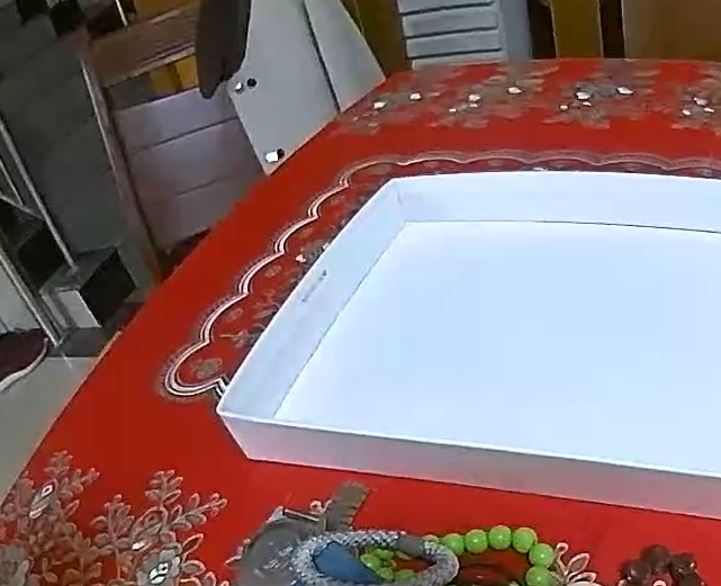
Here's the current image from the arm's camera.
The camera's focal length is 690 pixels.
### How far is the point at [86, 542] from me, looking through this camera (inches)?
13.1

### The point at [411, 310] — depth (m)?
0.381

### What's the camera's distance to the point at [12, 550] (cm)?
35.3

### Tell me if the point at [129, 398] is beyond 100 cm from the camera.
no

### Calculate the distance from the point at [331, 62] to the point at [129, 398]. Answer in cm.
68.8

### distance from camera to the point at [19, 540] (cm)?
35.7

